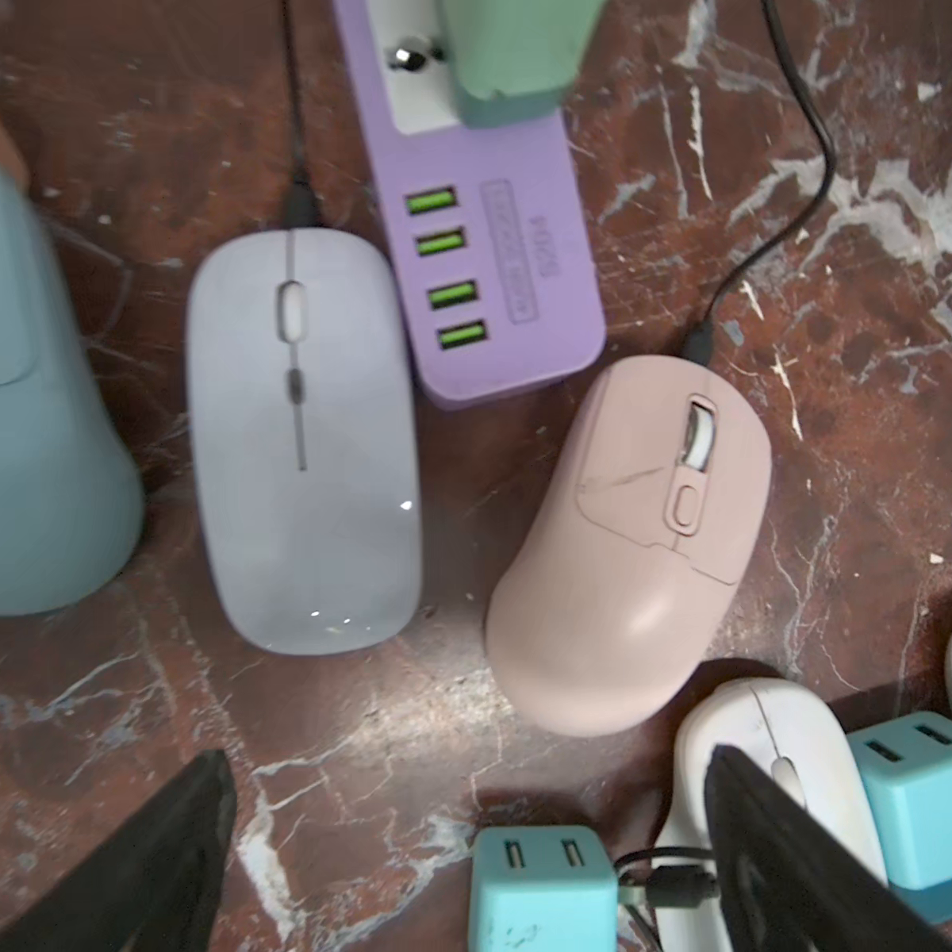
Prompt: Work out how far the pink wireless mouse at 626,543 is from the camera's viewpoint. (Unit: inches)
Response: About 5 in from the camera.

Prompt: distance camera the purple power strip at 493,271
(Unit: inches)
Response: The camera is 5 in from the purple power strip at 493,271.

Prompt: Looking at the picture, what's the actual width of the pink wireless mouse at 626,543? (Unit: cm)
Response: Something like 6 cm.

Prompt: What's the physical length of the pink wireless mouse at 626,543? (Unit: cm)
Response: My estimate is 11 cm.

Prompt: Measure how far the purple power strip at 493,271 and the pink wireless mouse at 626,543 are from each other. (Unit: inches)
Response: Best guess: 3 in.

